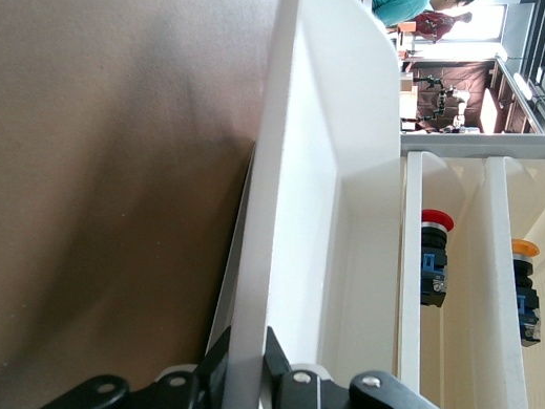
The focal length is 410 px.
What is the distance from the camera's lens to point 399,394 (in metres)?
0.108

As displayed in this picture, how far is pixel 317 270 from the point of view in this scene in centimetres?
30.0

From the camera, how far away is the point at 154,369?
0.263m

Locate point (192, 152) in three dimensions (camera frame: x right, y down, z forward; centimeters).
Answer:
(-5.6, -3.7, 28.6)

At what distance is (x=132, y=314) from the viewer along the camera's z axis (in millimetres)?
236

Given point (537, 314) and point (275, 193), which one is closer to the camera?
point (275, 193)

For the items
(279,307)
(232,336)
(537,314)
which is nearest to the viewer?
(232,336)

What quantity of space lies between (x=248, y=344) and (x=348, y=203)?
9.73 inches

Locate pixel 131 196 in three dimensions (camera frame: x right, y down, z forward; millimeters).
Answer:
(-78, -4, 227)

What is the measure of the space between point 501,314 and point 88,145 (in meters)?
0.287

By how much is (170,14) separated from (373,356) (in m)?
0.277

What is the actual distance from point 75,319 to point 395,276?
240 mm

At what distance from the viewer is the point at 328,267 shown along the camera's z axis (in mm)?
323

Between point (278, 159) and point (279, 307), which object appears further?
point (279, 307)

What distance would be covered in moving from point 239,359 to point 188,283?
166mm

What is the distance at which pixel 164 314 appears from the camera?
268 millimetres

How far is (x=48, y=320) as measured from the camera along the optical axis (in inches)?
7.02

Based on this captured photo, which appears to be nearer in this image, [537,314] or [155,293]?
[155,293]

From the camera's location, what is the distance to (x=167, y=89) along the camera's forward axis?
250 millimetres

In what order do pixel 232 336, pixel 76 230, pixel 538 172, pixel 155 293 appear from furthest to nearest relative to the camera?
pixel 538 172, pixel 155 293, pixel 76 230, pixel 232 336

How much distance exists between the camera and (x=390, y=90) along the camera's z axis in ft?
0.957

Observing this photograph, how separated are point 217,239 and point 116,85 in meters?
0.165

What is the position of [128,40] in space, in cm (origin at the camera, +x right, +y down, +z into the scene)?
(-7.6, -8.7, 21.2)
